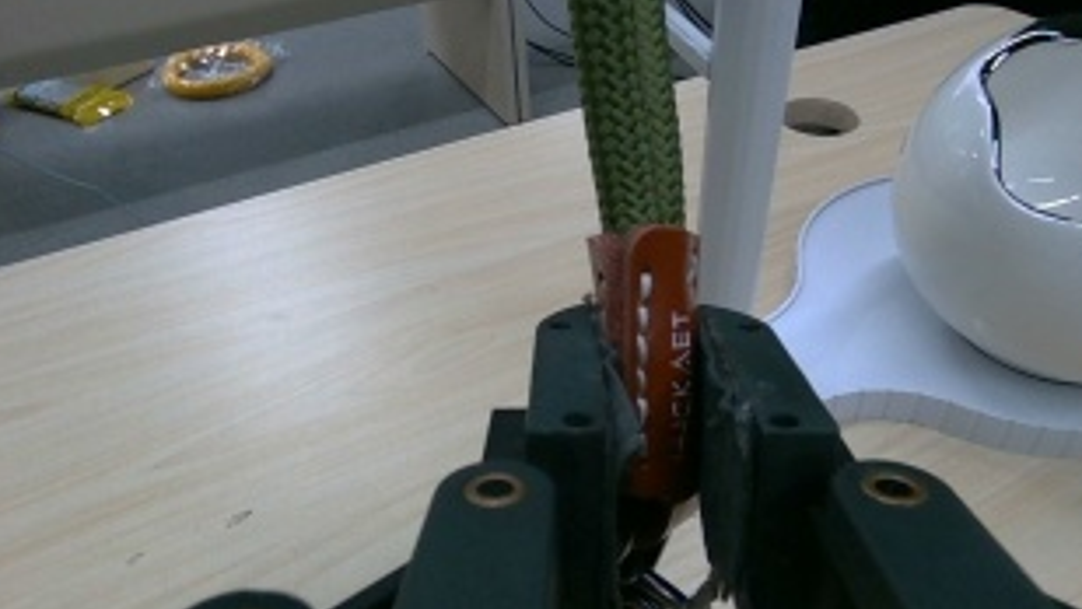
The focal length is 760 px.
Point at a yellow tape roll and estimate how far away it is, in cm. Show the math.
Location: (215, 71)
Edge pixels: (162, 82), (272, 60)
Span in the image = √((272 − 162)² + (82 − 60)²) = 112 px
Actual span ≈ 28.3 cm
Depth = focal length × actual span / span in the image = 760 × 28.3 / 112 = 192.0 cm
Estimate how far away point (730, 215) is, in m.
0.214
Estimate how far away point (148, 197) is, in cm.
163.0
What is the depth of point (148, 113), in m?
1.921
